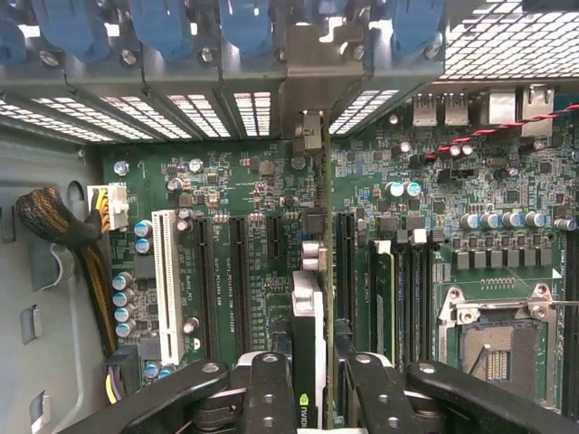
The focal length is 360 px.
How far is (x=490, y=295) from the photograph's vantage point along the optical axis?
0.22 m

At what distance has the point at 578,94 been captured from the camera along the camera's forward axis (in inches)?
7.83

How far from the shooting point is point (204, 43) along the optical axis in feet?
0.30

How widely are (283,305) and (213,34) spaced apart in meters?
0.16

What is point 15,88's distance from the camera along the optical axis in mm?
95

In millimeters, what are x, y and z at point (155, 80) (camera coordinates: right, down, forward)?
(-36, -38, 95)

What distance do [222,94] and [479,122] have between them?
5.89 inches

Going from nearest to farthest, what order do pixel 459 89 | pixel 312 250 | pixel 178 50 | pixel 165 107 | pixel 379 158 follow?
pixel 178 50 < pixel 165 107 < pixel 312 250 < pixel 459 89 < pixel 379 158

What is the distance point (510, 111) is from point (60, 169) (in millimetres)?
228

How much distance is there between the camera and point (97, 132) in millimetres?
163

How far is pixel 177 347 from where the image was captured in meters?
0.20

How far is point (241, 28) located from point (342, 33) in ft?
0.09

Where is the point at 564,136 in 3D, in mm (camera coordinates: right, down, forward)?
(167, -51, 213)

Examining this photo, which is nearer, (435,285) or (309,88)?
(309,88)

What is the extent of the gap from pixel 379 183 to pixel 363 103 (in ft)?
0.29

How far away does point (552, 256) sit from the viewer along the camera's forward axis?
0.22m

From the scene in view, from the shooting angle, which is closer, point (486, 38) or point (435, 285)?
point (486, 38)

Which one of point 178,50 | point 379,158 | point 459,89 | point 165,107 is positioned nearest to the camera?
point 178,50

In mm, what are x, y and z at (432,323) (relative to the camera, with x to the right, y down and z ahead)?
(88, 62, 215)

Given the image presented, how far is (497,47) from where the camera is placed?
0.13 meters

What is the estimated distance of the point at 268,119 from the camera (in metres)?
0.15

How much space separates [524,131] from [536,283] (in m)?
0.10

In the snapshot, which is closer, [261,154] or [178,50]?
[178,50]
